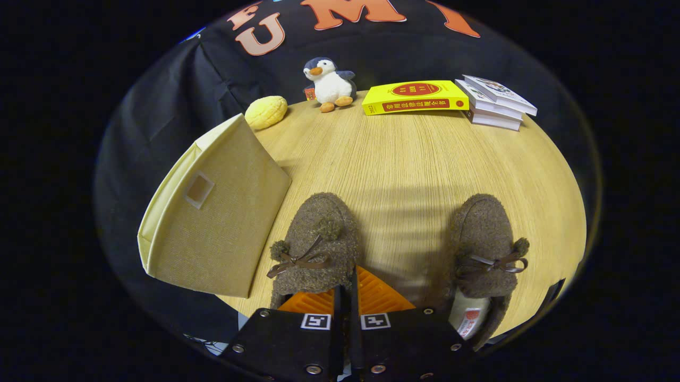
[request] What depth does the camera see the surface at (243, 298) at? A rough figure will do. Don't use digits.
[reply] eight inches
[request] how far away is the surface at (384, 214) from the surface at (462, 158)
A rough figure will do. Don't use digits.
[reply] seven inches
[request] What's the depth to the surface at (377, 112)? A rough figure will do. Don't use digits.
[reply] fifteen inches
